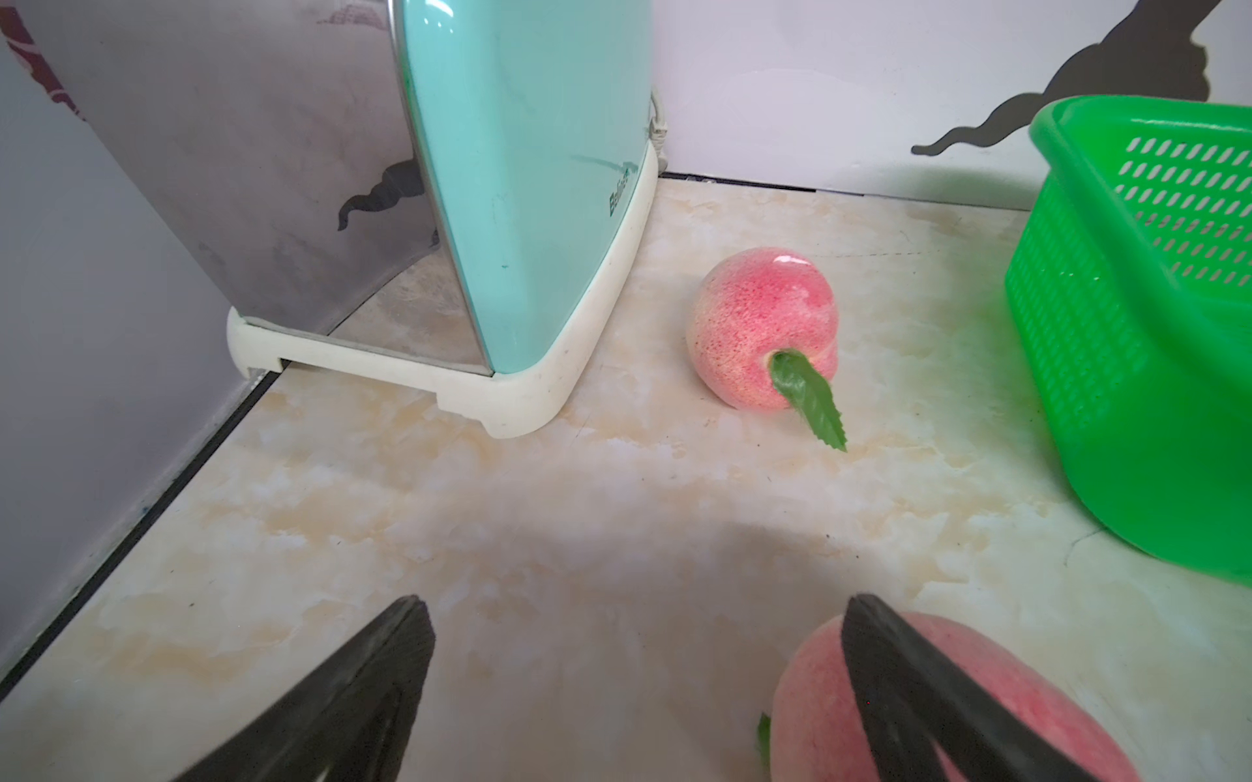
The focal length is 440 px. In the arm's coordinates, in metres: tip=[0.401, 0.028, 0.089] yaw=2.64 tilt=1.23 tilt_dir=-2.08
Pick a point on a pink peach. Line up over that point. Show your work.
Pink peach: at (763, 311)
Going straight down, the gripper lands at: (626, 697)
Error right in the picture ≈ 0.056 m
Error up in the picture ≈ 0.114 m
Picture right, in the arm's axes = (cos(yaw), sin(yaw)) = (cos(2.64), sin(2.64)) = (-0.877, 0.481)
Picture up, in the arm's axes = (-sin(yaw), cos(yaw)) = (-0.481, -0.877)
Move = error right × picture right + error up × picture up = 0.056 × (-0.877, 0.481) + 0.114 × (-0.481, -0.877) = (-0.104, -0.073) m
Goal = tip + move = (0.401, 0.028) + (-0.104, -0.073) = (0.297, -0.045) m
Length of the move = √((-0.104)² + (-0.073)²) = 0.127 m
Lined up already (within 0.02 m)? 0.127 ≥ 0.02, so no
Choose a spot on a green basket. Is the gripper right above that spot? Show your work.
Green basket: at (1128, 283)
Going straight down, the gripper lands at: (626, 697)
Error right in the picture ≈ 0.170 m
Error up in the picture ≈ 0.094 m
Picture right, in the arm's axes = (cos(yaw), sin(yaw)) = (cos(2.64), sin(2.64)) = (-0.877, 0.481)
Picture up, in the arm's axes = (-sin(yaw), cos(yaw)) = (-0.481, -0.877)
Move = error right × picture right + error up × picture up = 0.170 × (-0.877, 0.481) + 0.094 × (-0.481, -0.877) = (-0.194, -0.001) m
Goal = tip + move = (0.401, 0.028) + (-0.194, -0.001) = (0.207, 0.027) m
Length of the move = √((-0.194)² + (-0.001)²) = 0.194 m
Lined up (within 0.02 m)? 0.194 ≥ 0.02, so no
